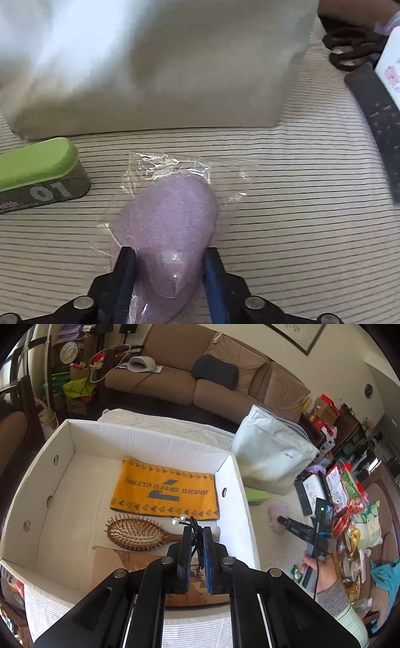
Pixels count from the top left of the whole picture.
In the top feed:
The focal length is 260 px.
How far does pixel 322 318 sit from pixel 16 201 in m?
0.194

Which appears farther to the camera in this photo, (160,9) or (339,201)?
(339,201)

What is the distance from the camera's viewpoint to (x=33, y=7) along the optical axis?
13.3 centimetres

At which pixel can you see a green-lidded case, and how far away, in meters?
[20,176], 0.131 meters

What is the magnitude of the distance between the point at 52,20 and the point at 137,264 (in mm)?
173

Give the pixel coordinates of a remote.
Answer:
(389, 139)

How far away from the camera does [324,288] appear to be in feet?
0.431

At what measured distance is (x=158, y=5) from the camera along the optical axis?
13.2 centimetres

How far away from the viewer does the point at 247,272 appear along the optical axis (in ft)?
0.455

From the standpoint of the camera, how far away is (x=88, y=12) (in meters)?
0.136

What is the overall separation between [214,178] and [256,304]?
11.0cm

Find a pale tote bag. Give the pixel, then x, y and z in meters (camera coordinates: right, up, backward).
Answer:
(144, 27), at (-0.031, 0.083, -0.139)

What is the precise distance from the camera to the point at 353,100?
0.799ft

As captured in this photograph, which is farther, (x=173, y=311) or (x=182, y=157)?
(x=182, y=157)

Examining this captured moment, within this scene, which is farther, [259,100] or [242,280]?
[259,100]

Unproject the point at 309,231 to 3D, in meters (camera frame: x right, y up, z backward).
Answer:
(0.074, -0.044, -0.154)

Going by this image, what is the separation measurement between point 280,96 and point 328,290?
0.146 metres

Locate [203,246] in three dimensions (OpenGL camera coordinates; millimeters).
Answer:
(2, -40, -117)

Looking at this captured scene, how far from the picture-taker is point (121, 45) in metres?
0.144

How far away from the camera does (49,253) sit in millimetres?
139
